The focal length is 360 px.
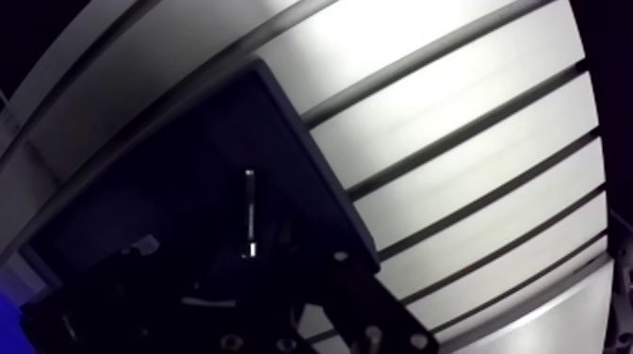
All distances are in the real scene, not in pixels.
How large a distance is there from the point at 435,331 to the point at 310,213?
164mm

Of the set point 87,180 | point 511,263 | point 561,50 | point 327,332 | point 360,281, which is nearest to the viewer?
point 360,281

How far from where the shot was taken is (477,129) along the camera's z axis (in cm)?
19.1

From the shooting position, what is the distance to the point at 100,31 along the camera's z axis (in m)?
0.156

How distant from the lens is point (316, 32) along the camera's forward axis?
0.163m

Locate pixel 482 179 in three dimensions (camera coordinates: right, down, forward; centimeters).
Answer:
(10.3, -0.4, 20.1)

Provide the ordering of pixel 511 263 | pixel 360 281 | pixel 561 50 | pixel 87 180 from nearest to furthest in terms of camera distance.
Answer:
1. pixel 360 281
2. pixel 561 50
3. pixel 87 180
4. pixel 511 263

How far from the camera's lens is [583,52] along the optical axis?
16.2 centimetres

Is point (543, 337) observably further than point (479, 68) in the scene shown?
Yes

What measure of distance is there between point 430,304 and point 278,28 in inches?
8.44

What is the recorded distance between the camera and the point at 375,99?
180mm

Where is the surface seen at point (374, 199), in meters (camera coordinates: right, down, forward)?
(0.036, 0.007, 0.207)

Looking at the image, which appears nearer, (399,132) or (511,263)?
(399,132)

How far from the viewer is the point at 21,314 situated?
0.845 feet

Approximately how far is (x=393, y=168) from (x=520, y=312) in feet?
0.601

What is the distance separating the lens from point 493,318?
265 millimetres

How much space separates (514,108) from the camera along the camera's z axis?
7.26 inches

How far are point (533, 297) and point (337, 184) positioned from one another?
0.216m

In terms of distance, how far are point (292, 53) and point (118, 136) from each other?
11.1 cm

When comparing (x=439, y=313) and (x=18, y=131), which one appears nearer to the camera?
(x=18, y=131)

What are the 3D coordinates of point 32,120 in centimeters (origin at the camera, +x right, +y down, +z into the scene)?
(-18.3, -4.3, 18.0)

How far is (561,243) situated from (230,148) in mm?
249

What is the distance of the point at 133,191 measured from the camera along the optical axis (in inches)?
7.59
